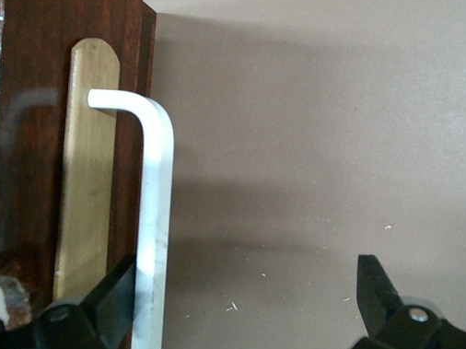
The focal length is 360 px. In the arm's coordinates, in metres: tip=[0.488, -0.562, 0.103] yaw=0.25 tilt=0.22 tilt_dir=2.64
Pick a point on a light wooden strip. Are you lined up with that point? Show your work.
Light wooden strip: at (90, 129)
Spot straight below the gripper: (285, 226)
Error right in the picture ≈ -0.062 m
Error up in the picture ≈ 0.067 m
Picture right, in the arm's axes = (cos(yaw), sin(yaw)) = (cos(0.25), sin(0.25)) = (0.969, 0.247)
Picture up, in the arm's axes = (-sin(yaw), cos(yaw)) = (-0.247, 0.969)
Move = error right * picture right + error up * picture up = -0.062 * (0.969, 0.247) + 0.067 * (-0.247, 0.969) = (-0.077, 0.050) m
New position = tip + move = (0.488, -0.562) + (-0.077, 0.050) = (0.411, -0.512) m
Distance to move = sqrt((-0.077)^2 + 0.050^2) = 0.092 m
Lined up (within 0.02 m)? 0.092 >= 0.02, so no
